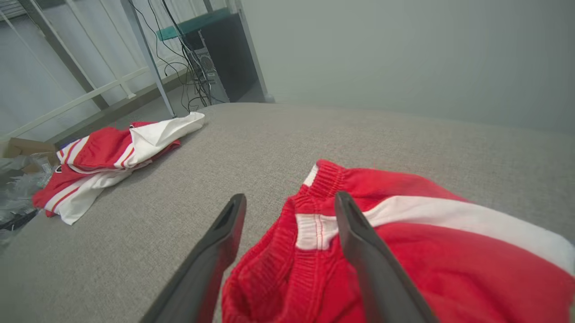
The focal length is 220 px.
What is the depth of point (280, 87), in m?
0.732
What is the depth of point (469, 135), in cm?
23.0
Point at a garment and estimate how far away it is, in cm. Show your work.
Position in the image: (100, 158)
Endpoints: (97, 131), (129, 174)
Size in the image = sqrt((129 - 97)^2 + (174 - 131)^2) = 54 px
True size ≈ 7.5 cm
Depth = focal length * true size / size in the image = 220 * 7.5 / 54 = 30.6 cm
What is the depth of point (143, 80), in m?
1.786
